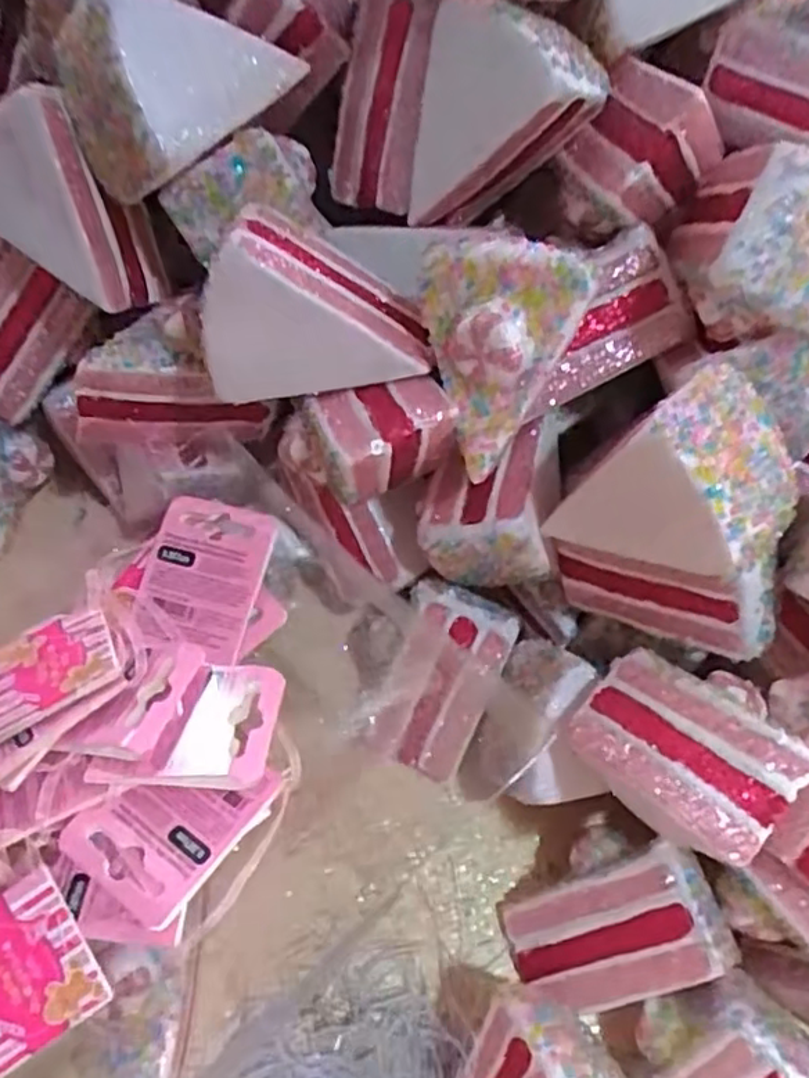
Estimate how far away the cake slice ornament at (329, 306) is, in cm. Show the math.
Endpoints: (201, 331), (426, 331)
Actual span ~ 9.1 cm
Span in pixels = 426 - 201 = 225 px
Focal length ~ 780 px
Distance from the camera = focal length * actual span / span in pixels = 780 * 9.1 / 225 = 31.5 cm
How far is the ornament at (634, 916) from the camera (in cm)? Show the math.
Endpoints: (518, 976), (714, 897)
Actual span ~ 8.7 cm
Span in pixels = sqrt((714 - 518)**2 + (976 - 897)**2) = 211 px
Distance from the camera = focal length * actual span / span in pixels = 780 * 8.7 / 211 = 32.2 cm
